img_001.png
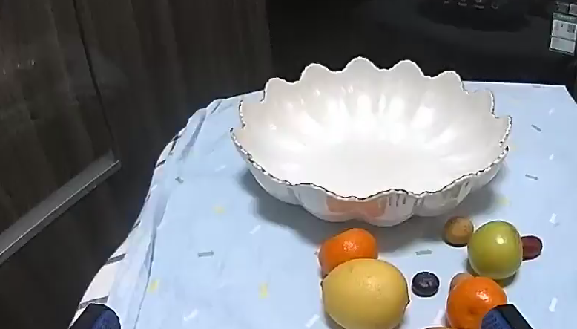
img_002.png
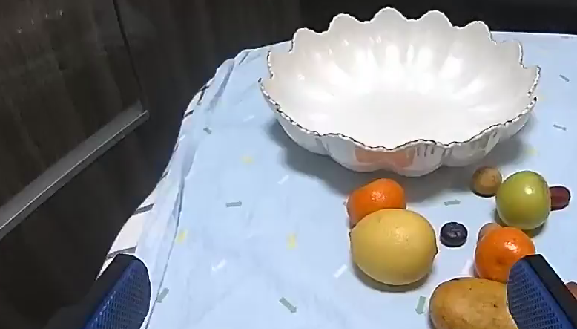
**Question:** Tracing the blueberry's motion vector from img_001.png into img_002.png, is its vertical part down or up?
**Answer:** up

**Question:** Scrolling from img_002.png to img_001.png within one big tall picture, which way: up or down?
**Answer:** up

